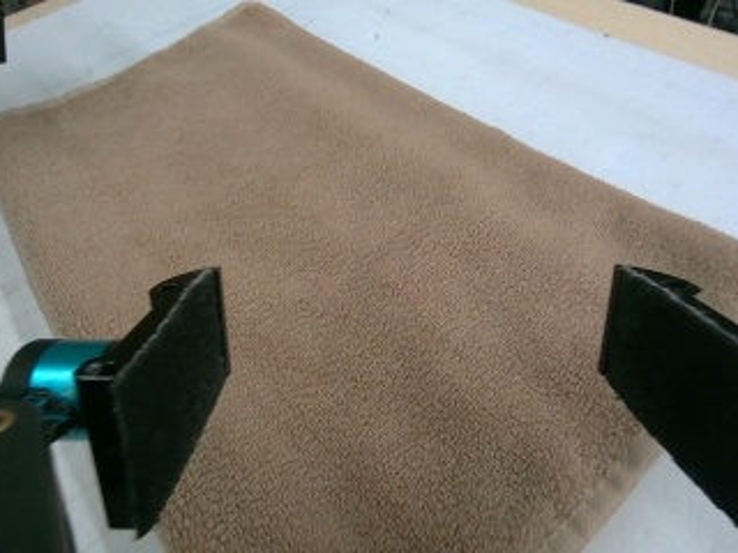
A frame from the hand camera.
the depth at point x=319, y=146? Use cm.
25.8 cm.
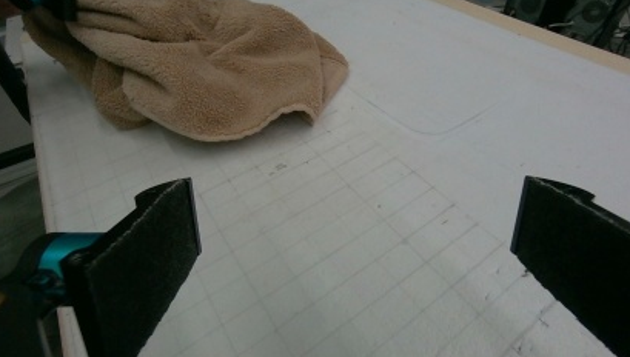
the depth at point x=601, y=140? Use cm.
26.4 cm.
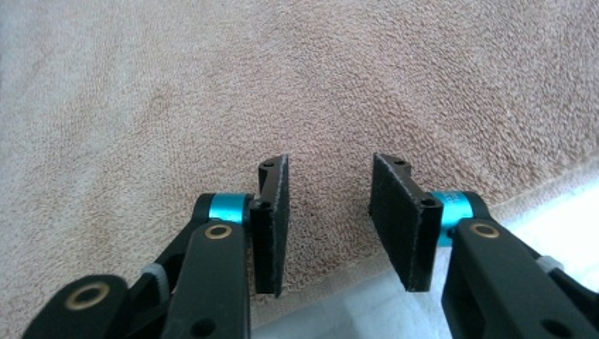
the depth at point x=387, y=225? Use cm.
9.2 cm.
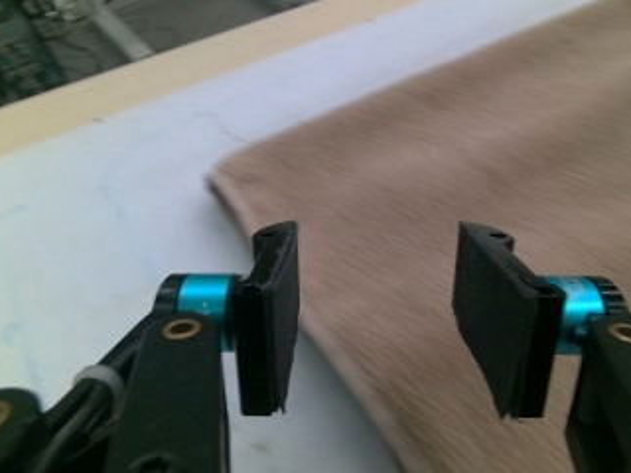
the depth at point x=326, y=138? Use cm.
22.2 cm.
